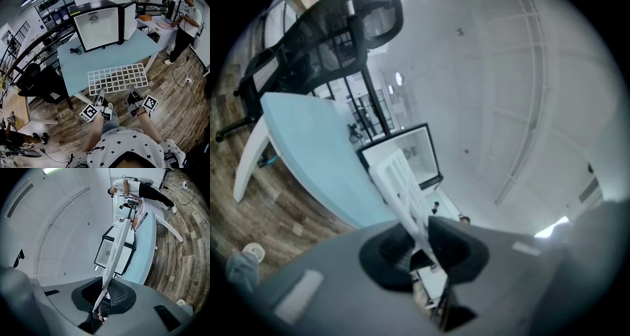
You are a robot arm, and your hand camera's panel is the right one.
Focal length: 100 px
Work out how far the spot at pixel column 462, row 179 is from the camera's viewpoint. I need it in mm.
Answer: That's 3626 millimetres.
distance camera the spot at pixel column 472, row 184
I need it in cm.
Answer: About 348.5 centimetres.
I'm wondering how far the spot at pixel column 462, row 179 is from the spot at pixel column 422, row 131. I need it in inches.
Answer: The distance is about 136.4 inches.
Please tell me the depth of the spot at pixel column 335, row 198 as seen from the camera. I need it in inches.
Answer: The depth is 9.1 inches.
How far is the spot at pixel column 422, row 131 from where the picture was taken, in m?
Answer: The spot at pixel column 422, row 131 sits about 0.643 metres away.
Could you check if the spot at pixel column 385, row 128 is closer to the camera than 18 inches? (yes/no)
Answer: No.
